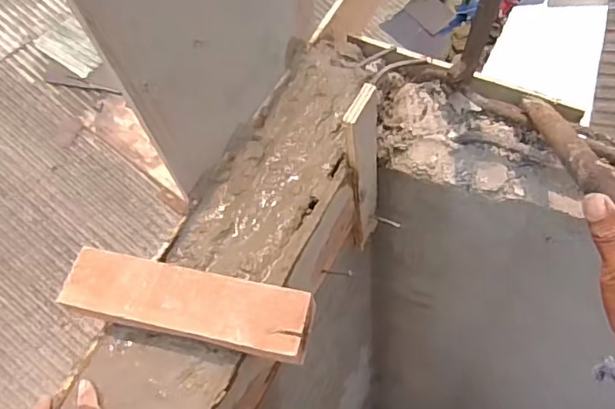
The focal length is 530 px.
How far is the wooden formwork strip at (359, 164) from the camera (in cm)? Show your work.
Opposite edges: (363, 83), (363, 248)
Real size ≈ 20.8 cm
Apparent size = 248 - 83 = 165 px
Depth = focal length * real size / apparent size = 530 * 20.8 / 165 = 66.8 cm
